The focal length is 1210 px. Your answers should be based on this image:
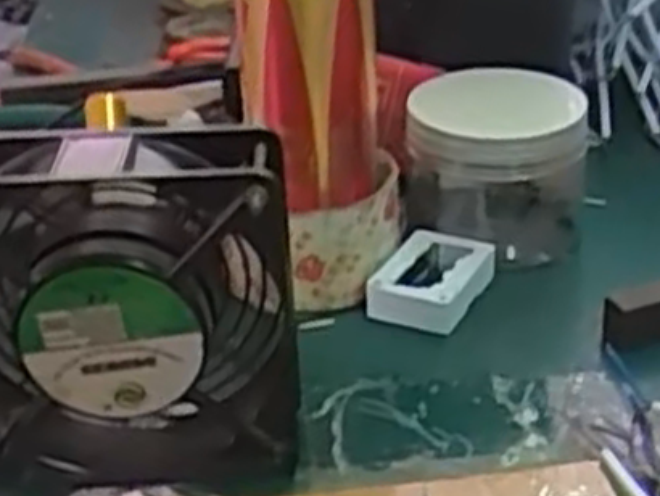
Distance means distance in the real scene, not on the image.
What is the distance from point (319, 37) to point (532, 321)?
0.150m

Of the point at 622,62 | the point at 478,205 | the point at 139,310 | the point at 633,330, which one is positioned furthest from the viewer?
the point at 622,62

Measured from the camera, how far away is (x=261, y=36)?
0.503 meters

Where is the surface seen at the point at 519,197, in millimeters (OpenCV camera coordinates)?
(92, -25, 589)

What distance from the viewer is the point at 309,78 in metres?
0.508

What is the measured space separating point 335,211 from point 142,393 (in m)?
0.127

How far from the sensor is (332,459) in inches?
17.60

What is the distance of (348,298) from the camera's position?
533 millimetres

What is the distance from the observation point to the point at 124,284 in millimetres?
402

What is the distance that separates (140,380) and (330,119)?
15.7cm

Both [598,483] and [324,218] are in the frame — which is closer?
[598,483]

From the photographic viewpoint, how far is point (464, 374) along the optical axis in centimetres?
48.5

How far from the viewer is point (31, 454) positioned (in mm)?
440

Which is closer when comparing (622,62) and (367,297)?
(367,297)

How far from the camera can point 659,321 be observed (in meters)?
0.480

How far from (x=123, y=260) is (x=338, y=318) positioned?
14.4cm

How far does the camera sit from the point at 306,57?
50.4cm

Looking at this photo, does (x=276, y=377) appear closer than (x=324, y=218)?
Yes

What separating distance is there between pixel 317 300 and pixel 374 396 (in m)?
0.071

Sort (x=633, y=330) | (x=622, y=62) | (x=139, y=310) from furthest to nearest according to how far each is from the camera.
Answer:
(x=622, y=62), (x=633, y=330), (x=139, y=310)

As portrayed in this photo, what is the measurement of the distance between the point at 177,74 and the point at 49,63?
0.130m

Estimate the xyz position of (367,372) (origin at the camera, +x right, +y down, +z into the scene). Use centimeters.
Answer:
(1.5, 5.0, 48.6)

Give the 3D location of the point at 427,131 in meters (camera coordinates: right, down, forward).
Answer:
(0.043, -0.051, 0.535)
